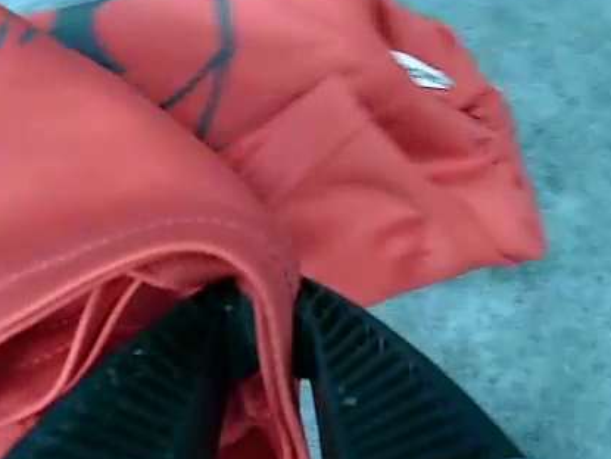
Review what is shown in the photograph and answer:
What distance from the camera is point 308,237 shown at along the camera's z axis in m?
0.200

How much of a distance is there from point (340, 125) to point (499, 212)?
6.0 cm

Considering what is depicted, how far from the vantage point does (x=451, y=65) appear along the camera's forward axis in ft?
0.716

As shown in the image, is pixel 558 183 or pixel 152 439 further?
pixel 558 183

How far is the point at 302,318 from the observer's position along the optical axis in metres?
0.119

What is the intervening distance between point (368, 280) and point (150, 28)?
3.98 inches

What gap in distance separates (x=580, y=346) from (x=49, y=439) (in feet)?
0.684

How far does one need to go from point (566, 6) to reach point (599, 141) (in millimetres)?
48

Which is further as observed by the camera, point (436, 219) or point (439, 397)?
point (436, 219)

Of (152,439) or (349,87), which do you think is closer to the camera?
(152,439)

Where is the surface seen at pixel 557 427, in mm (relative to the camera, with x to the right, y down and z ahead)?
(93, 73, 254)

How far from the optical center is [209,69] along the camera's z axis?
19.8cm

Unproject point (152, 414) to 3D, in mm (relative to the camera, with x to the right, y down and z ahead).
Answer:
(-21, 25, 93)

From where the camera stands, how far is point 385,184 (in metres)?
0.203

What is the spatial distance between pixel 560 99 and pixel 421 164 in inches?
2.34

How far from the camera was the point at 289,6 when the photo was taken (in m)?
0.200

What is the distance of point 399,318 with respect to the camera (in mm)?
244

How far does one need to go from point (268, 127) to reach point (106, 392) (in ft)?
0.388

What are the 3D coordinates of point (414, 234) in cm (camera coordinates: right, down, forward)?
(3.4, 0.2, 20.8)

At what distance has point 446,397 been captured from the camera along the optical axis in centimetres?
9.5

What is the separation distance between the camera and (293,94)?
201 mm
